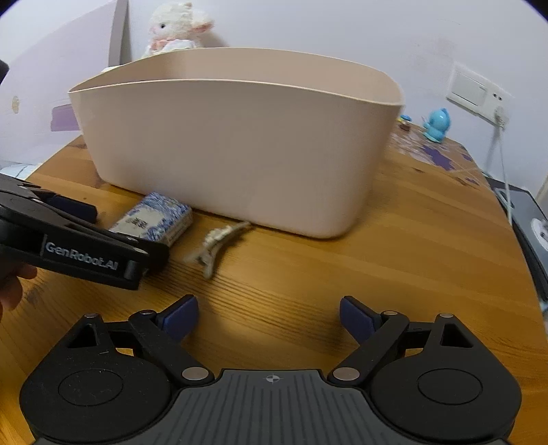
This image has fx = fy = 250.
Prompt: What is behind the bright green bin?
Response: the bin is beige, not green

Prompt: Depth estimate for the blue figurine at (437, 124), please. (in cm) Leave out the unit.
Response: 37.9

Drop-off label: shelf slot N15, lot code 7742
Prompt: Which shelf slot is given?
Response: slot N15

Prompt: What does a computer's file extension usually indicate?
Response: It usually indicates the type of file, such as text or image.

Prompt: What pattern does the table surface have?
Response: wood grain

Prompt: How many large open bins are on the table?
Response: There is one large open bin on the table.

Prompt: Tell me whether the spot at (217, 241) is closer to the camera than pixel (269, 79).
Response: Yes.

